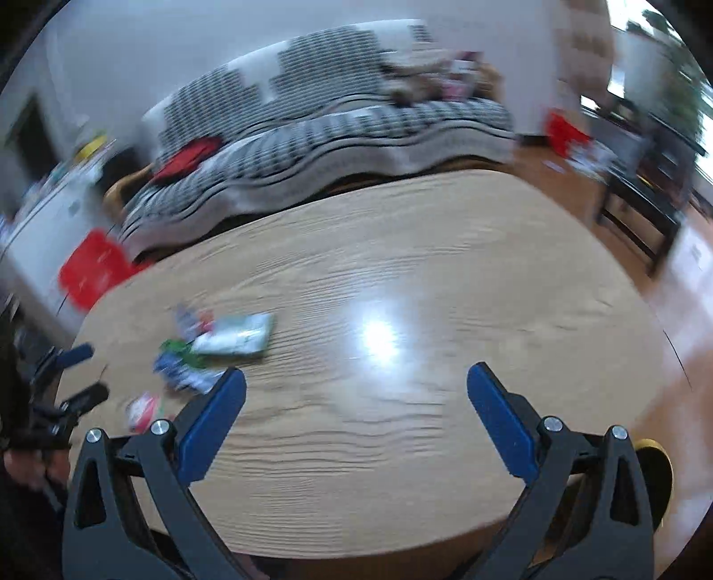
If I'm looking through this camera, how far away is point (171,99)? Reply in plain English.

In camera coordinates, point (171,99) has a depth of 921mm.

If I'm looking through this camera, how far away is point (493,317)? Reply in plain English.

In camera coordinates, point (493,317) has a depth of 266mm.

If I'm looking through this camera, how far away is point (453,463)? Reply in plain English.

In camera coordinates, point (453,463) has a depth of 183mm.

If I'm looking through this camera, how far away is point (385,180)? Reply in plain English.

In camera coordinates, point (385,180) has a depth of 861mm.

